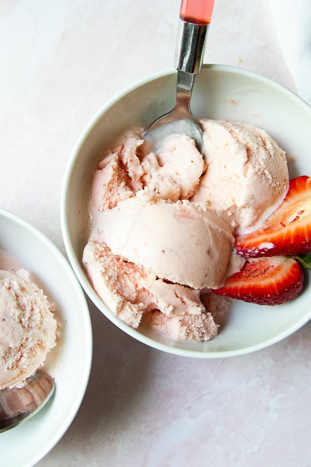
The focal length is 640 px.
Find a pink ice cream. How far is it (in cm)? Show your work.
Location: (178, 222)
Edge pixels: (114, 313), (247, 126)
Size in the image = sqrt((247 - 114)^2 + (313 - 126)^2) = 229 px
Actual size ≈ 10.8 cm
Distance = focal length * actual size / size in the image = 640 * 10.8 / 229 = 30.2 cm
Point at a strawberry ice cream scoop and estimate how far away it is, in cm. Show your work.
Location: (170, 239)
Edge pixels: (102, 219), (228, 257)
Size in the image = sqrt((228 - 102)^2 + (257 - 219)^2) = 132 px
Actual size ≈ 6.1 cm
Distance = focal length * actual size / size in the image = 640 * 6.1 / 132 = 29.6 cm
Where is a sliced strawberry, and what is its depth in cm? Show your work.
Location: (265, 281)
Edge pixels: (211, 290), (302, 275)
Size in the image = sqrt((302 - 211)^2 + (290 - 275)^2) = 92 px
Actual size ≈ 4.5 cm
Distance = focal length * actual size / size in the image = 640 * 4.5 / 92 = 31.3 cm
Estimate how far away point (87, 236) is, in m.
0.32
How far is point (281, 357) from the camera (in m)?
0.34
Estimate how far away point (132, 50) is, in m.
0.34
